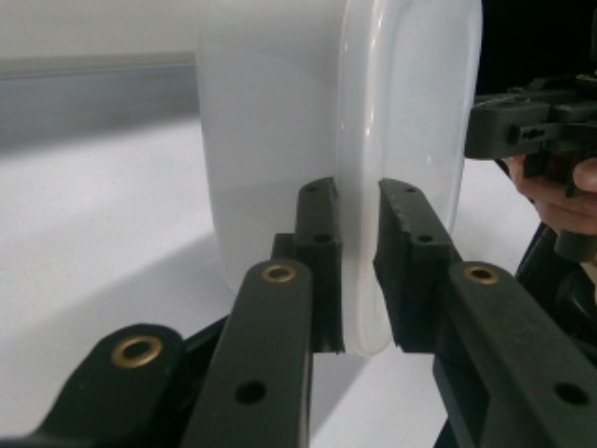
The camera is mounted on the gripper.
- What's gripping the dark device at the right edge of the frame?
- A person's hand
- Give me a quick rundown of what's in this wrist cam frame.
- A dark two-finger gripper is closed around the rim of a smooth white plastic container over a white surface. On the right, a hand is holding another dark device near the container's other side. Soft shadows fall across the white surface on the left.
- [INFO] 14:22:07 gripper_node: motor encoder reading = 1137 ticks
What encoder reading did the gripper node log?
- The gripper node logged 1137 ticks.
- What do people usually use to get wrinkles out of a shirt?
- An iron
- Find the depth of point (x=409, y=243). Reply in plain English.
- Roughly 0.082 m.
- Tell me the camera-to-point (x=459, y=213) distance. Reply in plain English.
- 0.401 m or so.
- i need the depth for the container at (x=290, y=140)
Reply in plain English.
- That's 0.138 m.
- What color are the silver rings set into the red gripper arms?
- The rings are brass-colored, and the gripper arms are dark, not red.
